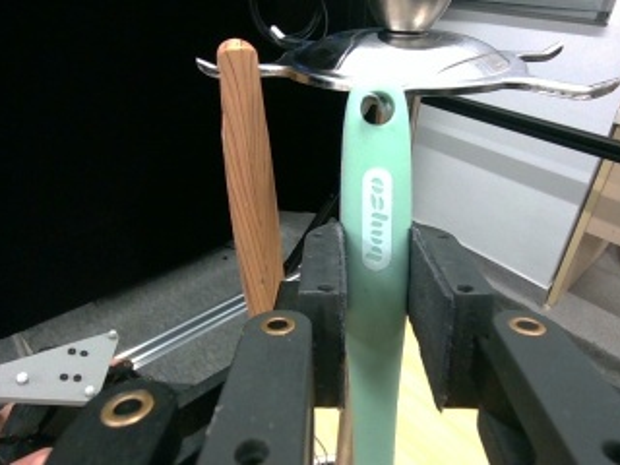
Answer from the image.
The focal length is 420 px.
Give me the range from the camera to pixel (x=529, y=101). 124.3 cm.
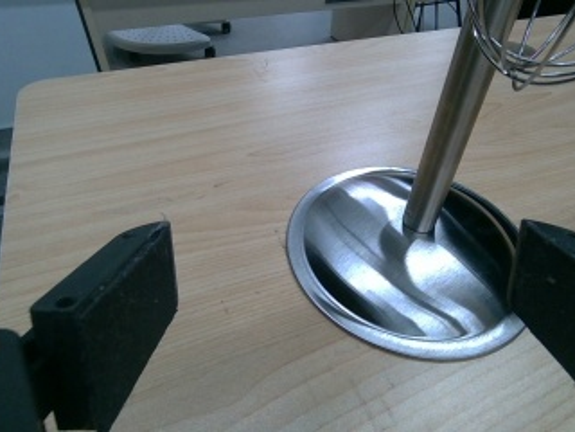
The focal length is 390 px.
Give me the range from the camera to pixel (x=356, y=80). 39.5 cm.
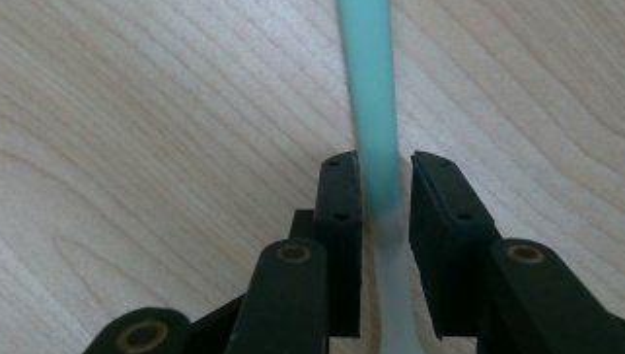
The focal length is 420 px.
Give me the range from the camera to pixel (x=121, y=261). 11.9 cm.
